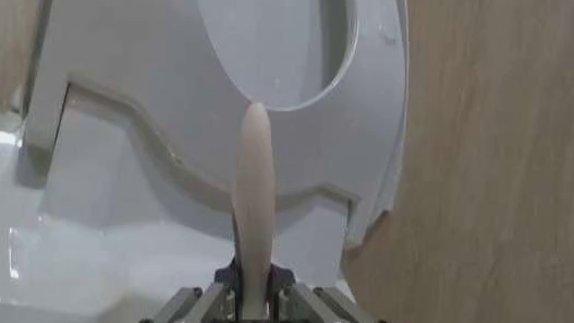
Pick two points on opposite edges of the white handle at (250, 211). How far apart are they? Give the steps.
Physical span ≈ 2.1 cm
Endpoints: (233, 211), (275, 211)
Span in the image = 275 - 233 = 42 px
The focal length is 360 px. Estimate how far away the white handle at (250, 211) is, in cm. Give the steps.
Distance from the camera = focal length × physical span / span in the image = 360 × 2.1 / 42 = 18.0 cm
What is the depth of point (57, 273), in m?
0.271
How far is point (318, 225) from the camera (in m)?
0.417
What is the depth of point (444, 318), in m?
0.633
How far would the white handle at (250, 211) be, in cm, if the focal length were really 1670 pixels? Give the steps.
Distance from the camera = focal length × physical span / span in the image = 1670 × 2.1 / 42 = 83.5 cm
